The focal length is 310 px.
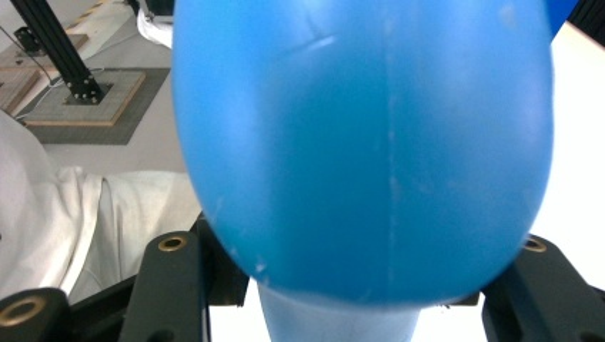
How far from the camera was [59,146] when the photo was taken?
130.4 centimetres

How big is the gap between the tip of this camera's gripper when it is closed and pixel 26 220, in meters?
0.39

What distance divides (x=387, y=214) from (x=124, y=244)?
1.494 feet

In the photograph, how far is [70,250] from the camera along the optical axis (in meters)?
0.35

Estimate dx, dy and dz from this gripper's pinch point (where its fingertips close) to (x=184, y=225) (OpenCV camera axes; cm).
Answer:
(-17.7, 7.3, 33.2)

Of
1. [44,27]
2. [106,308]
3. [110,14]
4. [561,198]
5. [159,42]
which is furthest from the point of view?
[110,14]

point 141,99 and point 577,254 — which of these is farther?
point 141,99

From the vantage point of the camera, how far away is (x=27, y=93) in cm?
156.3

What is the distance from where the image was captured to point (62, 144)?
131.1 cm

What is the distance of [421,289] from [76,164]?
150.0 centimetres

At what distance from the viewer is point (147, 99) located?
1.51 metres

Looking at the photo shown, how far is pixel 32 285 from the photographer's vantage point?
0.32 m

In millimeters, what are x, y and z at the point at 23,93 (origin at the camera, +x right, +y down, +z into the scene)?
(-1408, -391, 1558)

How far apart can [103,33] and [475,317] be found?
2.48 meters

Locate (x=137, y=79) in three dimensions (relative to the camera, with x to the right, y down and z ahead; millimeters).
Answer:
(-844, -471, 1584)

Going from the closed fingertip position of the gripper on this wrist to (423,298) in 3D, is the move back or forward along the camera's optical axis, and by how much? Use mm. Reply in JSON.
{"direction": "back", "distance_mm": 55}

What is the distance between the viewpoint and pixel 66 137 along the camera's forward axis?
133.6 cm

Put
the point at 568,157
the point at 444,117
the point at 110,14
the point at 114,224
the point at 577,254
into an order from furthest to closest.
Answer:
the point at 110,14 > the point at 114,224 > the point at 568,157 > the point at 577,254 > the point at 444,117

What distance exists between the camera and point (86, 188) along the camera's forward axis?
430 mm

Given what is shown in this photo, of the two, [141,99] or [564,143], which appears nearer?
[564,143]

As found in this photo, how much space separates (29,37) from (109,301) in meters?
2.40

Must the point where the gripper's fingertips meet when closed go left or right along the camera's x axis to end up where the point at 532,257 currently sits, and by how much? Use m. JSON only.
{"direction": "right", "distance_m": 0.044}

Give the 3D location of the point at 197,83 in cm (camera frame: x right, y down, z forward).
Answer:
(-1.7, -1.4, 5.1)

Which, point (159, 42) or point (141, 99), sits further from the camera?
point (159, 42)

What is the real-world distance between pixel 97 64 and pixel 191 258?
210.0cm

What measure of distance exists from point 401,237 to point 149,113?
5.210 ft

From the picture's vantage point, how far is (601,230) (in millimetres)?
267
